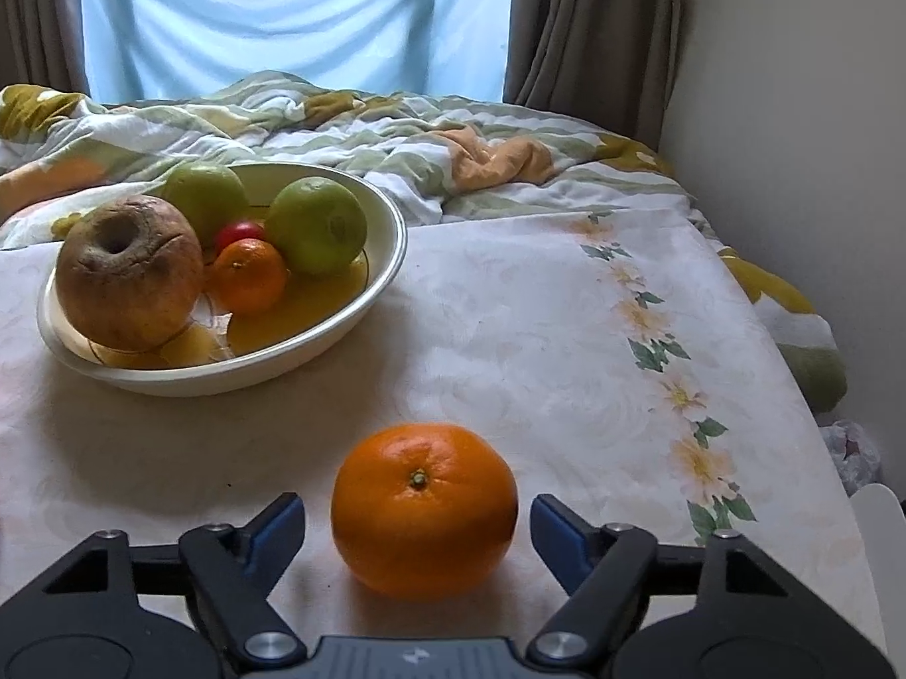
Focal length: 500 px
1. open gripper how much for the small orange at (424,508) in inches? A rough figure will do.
2 in
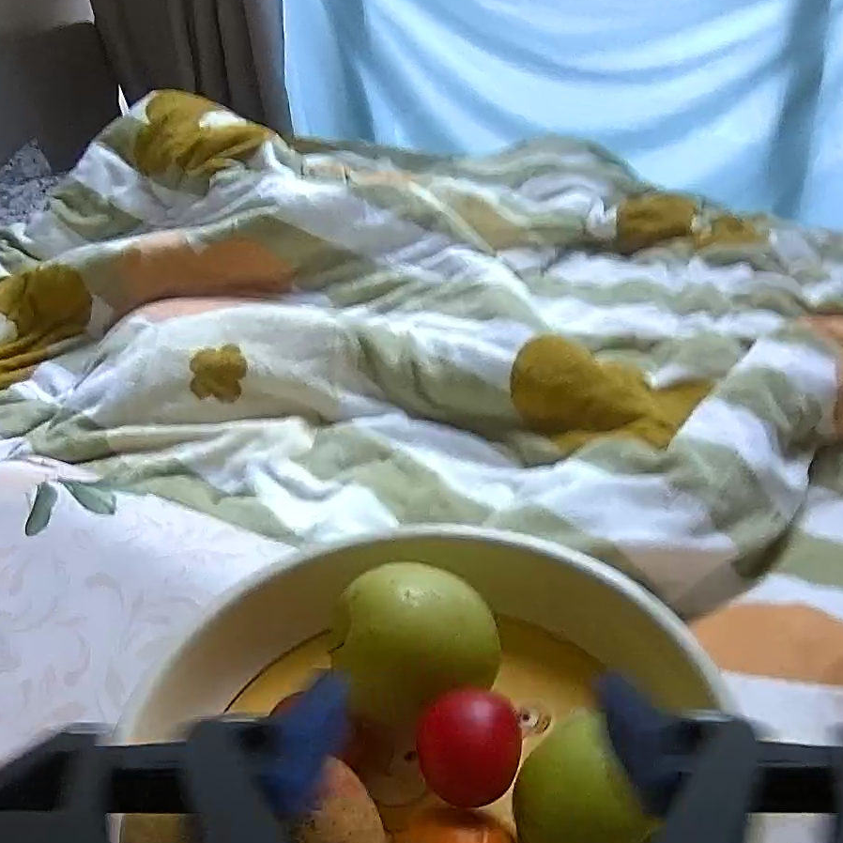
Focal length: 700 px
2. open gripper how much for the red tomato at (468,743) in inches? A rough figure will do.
1 in
